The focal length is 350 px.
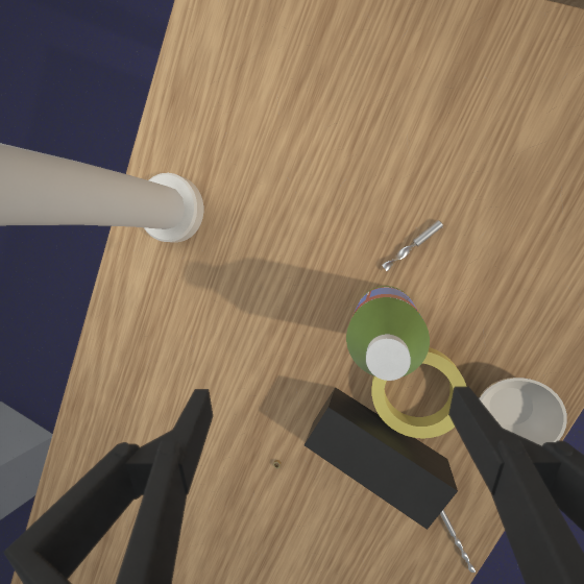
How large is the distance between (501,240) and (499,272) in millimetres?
35

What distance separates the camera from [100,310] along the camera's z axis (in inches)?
20.62

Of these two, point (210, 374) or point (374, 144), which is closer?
point (374, 144)

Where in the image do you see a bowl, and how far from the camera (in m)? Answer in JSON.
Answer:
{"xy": [527, 409], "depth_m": 0.387}

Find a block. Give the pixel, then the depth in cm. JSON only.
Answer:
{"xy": [382, 458], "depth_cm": 37.8}

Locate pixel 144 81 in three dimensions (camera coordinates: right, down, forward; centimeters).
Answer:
(-62.0, -88.4, 145.1)

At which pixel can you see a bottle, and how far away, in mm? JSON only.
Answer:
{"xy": [392, 322], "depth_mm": 268}

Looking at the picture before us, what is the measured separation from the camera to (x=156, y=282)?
49.3 centimetres

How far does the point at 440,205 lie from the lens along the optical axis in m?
0.390

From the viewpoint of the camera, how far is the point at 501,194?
374 millimetres

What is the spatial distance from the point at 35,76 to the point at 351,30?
1.855 m

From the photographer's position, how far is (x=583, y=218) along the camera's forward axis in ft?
1.172

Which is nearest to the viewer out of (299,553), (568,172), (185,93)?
(568,172)

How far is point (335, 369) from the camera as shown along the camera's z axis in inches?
17.40

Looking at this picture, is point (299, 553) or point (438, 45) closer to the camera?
point (438, 45)

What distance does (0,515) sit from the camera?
1673 mm

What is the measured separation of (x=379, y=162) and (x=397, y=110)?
0.193 ft

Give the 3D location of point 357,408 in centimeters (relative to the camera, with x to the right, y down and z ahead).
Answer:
(7.9, 14.1, 42.0)

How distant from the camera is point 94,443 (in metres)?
0.556

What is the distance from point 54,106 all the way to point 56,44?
10.36 inches
